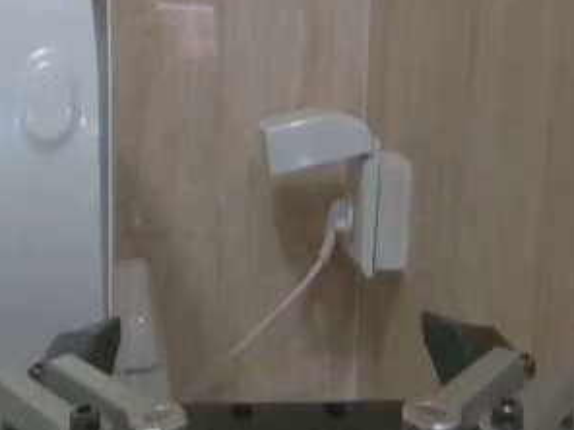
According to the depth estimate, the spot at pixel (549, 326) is 43.2 centimeters from the camera.
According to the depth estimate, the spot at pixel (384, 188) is 65.8 centimeters from the camera.
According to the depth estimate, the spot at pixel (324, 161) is 65.9 centimeters from the camera.
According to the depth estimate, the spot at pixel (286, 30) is 78.1 centimeters from the camera.
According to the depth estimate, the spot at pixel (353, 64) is 79.7 centimeters from the camera.
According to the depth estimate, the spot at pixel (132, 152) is 75.5 centimeters from the camera.
